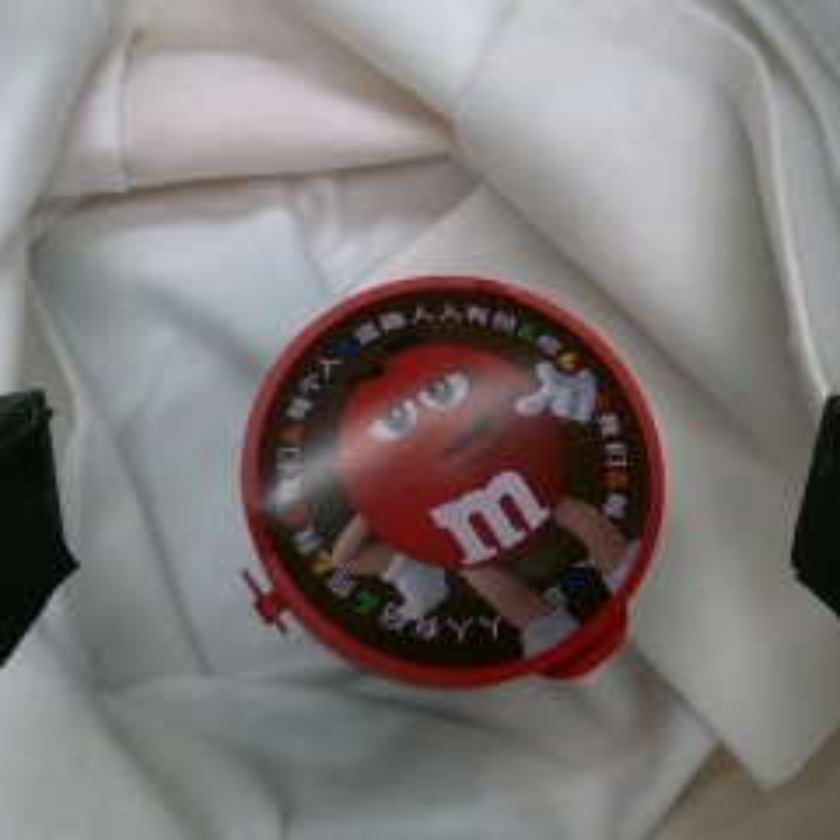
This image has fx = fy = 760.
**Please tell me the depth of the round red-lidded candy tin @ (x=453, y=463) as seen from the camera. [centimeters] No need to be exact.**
11 centimeters

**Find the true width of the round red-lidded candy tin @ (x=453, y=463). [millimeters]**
64 millimeters

